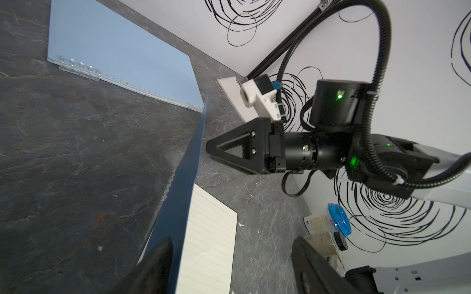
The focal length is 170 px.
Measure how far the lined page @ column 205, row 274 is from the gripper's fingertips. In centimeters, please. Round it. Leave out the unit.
19
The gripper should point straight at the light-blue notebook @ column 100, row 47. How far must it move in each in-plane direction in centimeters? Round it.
22 to the left; 11 up
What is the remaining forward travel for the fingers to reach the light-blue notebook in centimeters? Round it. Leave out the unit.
25
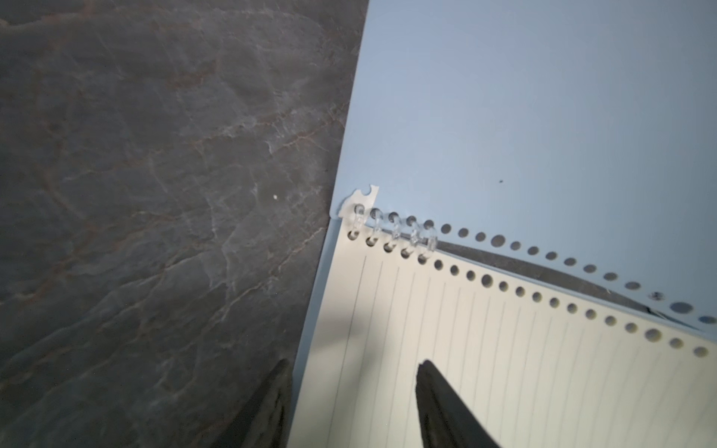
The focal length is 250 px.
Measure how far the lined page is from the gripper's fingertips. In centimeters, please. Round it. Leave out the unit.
11
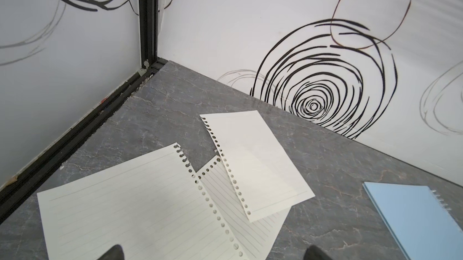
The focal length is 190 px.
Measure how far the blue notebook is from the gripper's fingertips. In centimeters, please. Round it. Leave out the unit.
43
